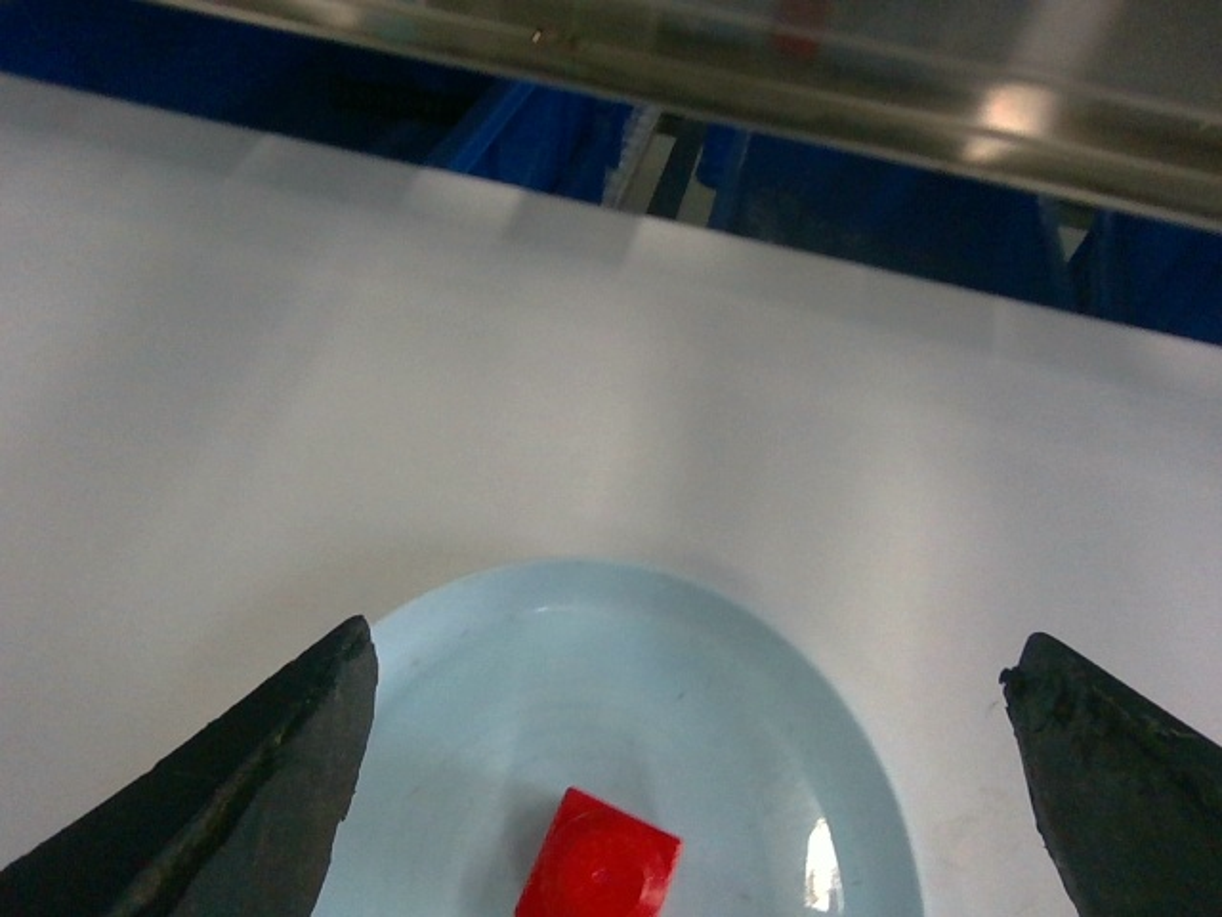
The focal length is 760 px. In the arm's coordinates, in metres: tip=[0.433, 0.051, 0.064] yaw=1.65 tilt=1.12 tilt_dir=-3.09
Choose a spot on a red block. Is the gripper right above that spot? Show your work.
Red block: pixel (604, 864)
Spot straight below the gripper: (624, 826)
Offset right in the image ≈ -0.007 m
Offset up in the image ≈ -0.016 m
Image right, in the arm's axes = (cos(yaw), sin(yaw)) = (cos(1.65), sin(1.65)) = (-0.079, 0.997)
Image up, in the arm's axes = (-sin(yaw), cos(yaw)) = (-0.997, -0.079)
Move = offset right · image right + offset up · image up = -0.007 · (-0.079, 0.997) + (-0.016) · (-0.997, -0.079) = (0.017, -0.006) m
Target = tip + move = (0.433, 0.051) + (0.017, -0.006) = (0.450, 0.045) m
Length of the move = √(0.017² + (-0.006)²) = 0.018 m
Lined up (within 0.02 m)? 0.018 < 0.02, so yes
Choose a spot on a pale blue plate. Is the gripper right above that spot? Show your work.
Pale blue plate: pixel (537, 679)
Spot straight below the gripper: (624, 826)
Offset right in the image ≈ -0.029 m
Offset up in the image ≈ 0.041 m
Image right, in the arm's axes = (cos(yaw), sin(yaw)) = (cos(1.65), sin(1.65)) = (-0.079, 0.997)
Image up, in the arm's axes = (-sin(yaw), cos(yaw)) = (-0.997, -0.079)
Move = offset right · image right + offset up · image up = -0.029 · (-0.079, 0.997) + 0.041 · (-0.997, -0.079) = (-0.039, -0.032) m
Target = tip + move = (0.433, 0.051) + (-0.039, -0.032) = (0.394, 0.019) m
Length of the move = √((-0.039)² + (-0.032)²) = 0.050 m
Lined up (within 0.02 m)? 0.050 ≥ 0.02, so no
